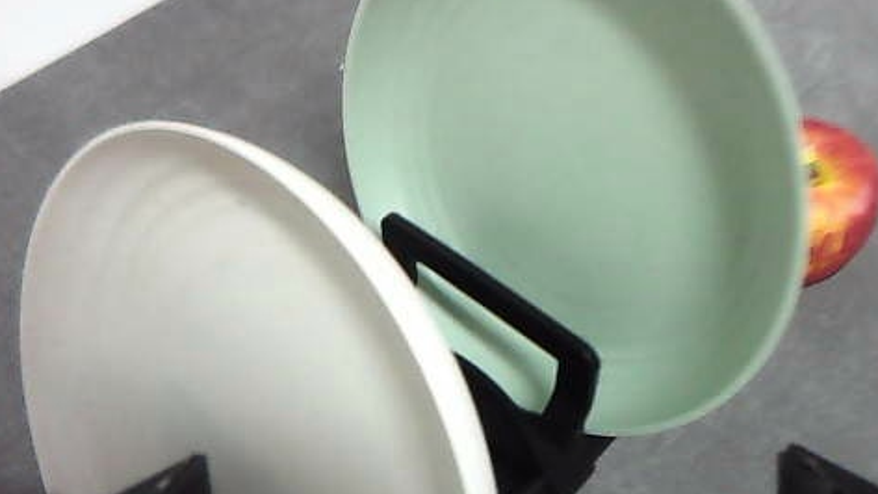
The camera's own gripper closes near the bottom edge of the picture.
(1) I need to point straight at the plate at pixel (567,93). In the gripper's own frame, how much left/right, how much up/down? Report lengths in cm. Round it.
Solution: 3 centimetres to the right, then 4 centimetres up.
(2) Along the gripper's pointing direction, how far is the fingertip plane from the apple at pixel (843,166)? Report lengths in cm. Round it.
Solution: 25 centimetres.
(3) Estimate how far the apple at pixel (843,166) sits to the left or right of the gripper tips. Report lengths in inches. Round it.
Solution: 6 inches to the right.
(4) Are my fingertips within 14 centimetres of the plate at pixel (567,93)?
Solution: No.
